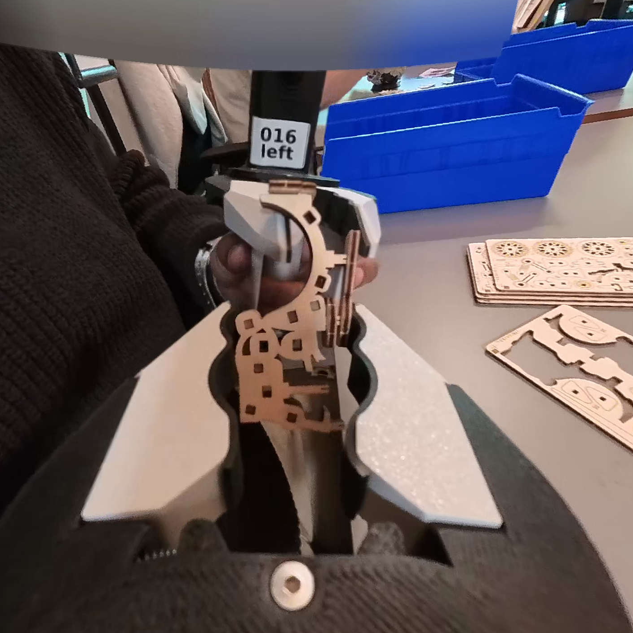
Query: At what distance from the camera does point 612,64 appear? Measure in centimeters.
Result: Point 612,64 sits about 77.3 centimeters away.
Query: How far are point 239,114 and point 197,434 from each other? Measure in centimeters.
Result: About 119.7 centimeters, straight-line.
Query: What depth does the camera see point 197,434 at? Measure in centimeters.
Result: 7.4 centimeters.
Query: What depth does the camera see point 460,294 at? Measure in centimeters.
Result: 35.0 centimeters, roughly.
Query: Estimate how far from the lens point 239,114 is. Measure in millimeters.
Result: Maybe 1082 millimeters.
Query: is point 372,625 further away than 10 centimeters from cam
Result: No
